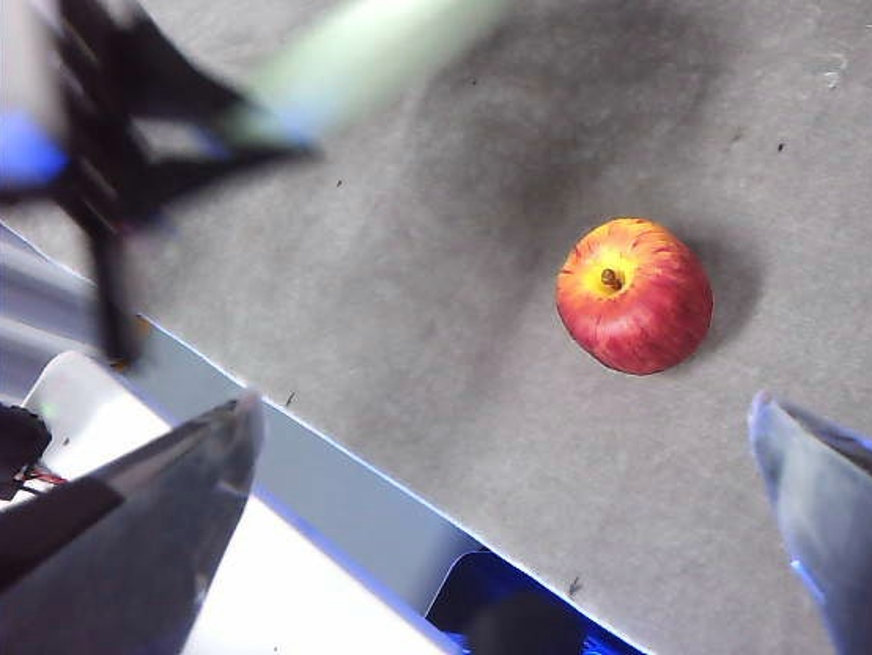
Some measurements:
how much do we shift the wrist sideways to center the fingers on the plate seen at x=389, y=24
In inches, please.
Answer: left 1.8 in
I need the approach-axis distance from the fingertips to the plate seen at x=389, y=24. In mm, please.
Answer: 174 mm
